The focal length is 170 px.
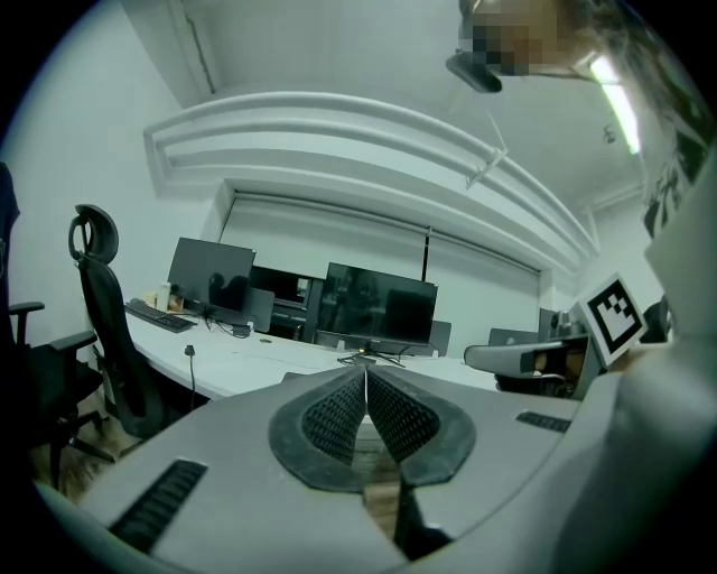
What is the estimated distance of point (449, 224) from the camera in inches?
48.82

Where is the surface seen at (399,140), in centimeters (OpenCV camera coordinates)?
(23.5, -86.0, 80.8)

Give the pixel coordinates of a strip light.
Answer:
(615,95)

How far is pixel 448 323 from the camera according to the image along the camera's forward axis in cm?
102.0

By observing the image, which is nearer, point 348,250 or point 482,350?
point 482,350

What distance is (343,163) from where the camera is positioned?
102.8cm

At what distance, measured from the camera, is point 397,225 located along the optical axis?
4.339 ft

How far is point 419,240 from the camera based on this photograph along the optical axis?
1.36 metres

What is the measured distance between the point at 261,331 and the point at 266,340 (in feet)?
0.34

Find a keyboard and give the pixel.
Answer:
(163, 317)

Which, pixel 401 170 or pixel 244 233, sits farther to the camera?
pixel 244 233

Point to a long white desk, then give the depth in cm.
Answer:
(241, 364), 47.7 cm

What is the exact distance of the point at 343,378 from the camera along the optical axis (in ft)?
0.29

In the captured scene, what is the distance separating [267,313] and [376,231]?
0.98m

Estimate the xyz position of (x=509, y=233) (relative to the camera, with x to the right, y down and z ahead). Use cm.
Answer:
(147.0, -51.1, 130.5)

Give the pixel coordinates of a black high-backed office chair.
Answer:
(106, 320)

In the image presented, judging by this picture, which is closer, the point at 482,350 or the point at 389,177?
the point at 482,350

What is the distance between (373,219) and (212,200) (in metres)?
1.26

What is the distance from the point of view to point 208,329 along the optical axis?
0.68 meters

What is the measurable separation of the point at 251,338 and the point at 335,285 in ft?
1.70

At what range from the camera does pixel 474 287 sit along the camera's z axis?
139.4 cm
